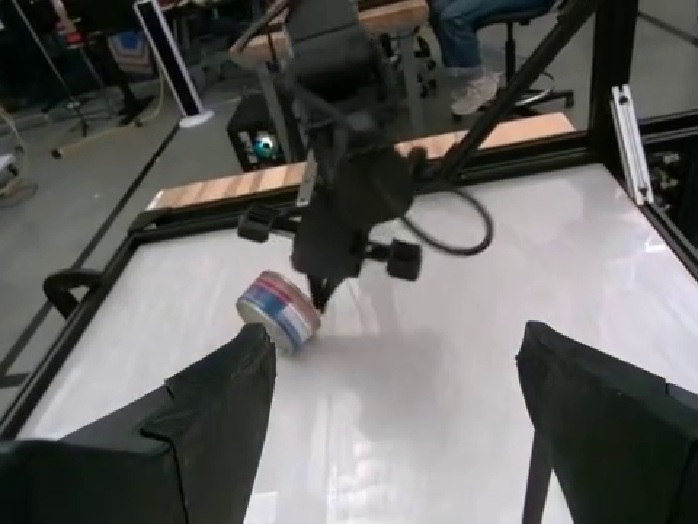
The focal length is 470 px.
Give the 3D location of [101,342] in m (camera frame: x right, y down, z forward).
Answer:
(-0.320, 0.105, 0.607)

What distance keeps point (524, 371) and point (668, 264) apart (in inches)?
19.21

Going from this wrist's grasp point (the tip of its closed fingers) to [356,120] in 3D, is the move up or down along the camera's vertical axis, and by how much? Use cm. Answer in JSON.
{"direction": "up", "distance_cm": 12.0}

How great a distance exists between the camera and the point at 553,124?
772mm

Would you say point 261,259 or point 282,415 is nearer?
point 282,415

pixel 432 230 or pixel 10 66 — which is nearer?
pixel 432 230

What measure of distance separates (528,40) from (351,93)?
2883 mm

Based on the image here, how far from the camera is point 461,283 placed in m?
0.539

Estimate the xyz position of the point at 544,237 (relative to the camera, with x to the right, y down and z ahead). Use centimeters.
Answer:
(23.6, -2.9, 56.6)

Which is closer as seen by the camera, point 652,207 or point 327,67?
point 327,67

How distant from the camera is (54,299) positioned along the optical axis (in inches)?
27.55

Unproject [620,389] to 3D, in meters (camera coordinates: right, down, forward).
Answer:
(0.041, 0.019, 0.071)

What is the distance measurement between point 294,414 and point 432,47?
114.18 inches

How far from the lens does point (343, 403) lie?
1.464ft

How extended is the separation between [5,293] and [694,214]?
9.682ft

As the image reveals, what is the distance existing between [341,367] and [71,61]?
4798 mm

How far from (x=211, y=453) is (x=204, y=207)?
77.6 cm

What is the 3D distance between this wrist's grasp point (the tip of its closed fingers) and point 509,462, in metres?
0.313

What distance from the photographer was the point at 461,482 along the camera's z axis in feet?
1.189

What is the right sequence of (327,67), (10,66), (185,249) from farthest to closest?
(10,66) → (185,249) → (327,67)

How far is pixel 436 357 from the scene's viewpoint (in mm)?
464

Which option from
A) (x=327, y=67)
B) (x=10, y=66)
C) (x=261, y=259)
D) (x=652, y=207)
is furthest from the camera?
(x=10, y=66)

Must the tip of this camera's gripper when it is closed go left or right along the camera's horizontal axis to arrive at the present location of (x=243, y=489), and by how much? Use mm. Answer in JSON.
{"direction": "left", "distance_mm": 30}

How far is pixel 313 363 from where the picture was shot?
498 millimetres

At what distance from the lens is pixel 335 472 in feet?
1.297

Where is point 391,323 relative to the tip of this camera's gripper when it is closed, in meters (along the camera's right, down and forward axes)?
(0.036, 0.047, 0.405)

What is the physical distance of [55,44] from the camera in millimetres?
3991
